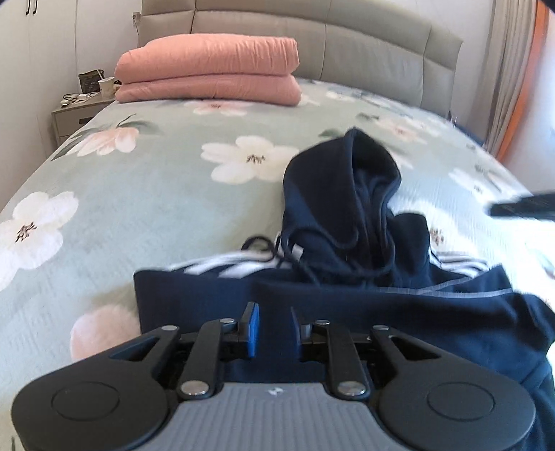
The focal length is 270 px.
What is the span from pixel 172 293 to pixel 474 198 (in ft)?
2.23

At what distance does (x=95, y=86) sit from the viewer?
3.599ft

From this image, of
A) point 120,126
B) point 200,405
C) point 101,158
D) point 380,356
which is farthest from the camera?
point 120,126

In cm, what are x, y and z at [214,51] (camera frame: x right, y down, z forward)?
(-18.7, -52.8, 66.7)

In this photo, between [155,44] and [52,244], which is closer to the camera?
[52,244]

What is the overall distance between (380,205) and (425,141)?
0.67m

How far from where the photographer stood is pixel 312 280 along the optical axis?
0.24m

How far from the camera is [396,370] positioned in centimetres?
6.2

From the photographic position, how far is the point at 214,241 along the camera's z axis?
0.30 metres

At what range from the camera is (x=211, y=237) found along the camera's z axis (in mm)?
301

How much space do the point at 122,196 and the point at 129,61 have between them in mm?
603

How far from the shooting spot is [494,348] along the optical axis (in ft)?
0.67

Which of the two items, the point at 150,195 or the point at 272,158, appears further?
the point at 272,158

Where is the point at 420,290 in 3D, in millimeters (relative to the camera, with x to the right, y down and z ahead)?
(138, 61, 228)

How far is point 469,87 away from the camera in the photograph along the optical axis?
1.47m

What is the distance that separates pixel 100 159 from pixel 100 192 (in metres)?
0.12

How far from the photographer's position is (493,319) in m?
0.22

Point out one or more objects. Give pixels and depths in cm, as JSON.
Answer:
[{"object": "bedside table", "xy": [76, 112], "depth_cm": 100.3}, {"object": "navy hoodie", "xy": [348, 299], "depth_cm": 20.2}, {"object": "grey padded headboard", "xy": [312, 37], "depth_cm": 109.1}, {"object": "folded pink quilt", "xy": [208, 69], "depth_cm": 69.2}, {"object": "floral bedspread", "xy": [140, 206], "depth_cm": 32.3}]
